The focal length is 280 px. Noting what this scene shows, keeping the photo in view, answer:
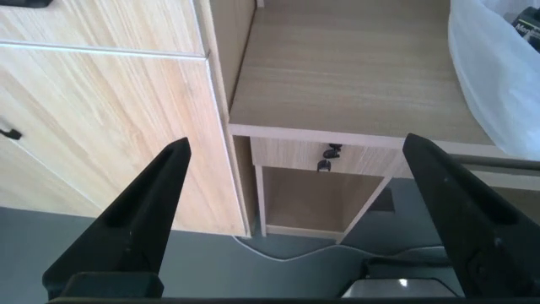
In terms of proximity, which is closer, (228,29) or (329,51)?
(228,29)

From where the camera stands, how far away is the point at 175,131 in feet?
1.554

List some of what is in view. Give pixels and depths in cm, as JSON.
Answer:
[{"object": "key", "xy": [329, 155], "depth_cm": 46.4}]

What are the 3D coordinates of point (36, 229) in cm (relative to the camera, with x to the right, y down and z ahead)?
(-90.0, 27.9, 107.3)

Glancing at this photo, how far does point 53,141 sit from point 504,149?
79.3cm

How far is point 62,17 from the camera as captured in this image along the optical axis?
0.312 m

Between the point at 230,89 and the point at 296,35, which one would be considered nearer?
the point at 230,89

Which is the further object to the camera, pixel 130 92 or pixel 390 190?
pixel 390 190

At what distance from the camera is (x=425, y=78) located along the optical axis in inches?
19.17

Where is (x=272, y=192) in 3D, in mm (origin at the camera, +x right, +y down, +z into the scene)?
(18, 125, 1001)

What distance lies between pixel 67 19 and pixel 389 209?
1118mm

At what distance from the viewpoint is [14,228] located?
107.5 cm

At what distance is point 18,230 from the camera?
3.507 ft

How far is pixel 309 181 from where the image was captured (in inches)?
40.56

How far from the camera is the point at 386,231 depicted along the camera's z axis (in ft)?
3.475

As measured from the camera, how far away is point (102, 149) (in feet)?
1.825

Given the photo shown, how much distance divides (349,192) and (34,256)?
1.159 metres

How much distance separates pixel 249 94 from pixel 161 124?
15.5 centimetres
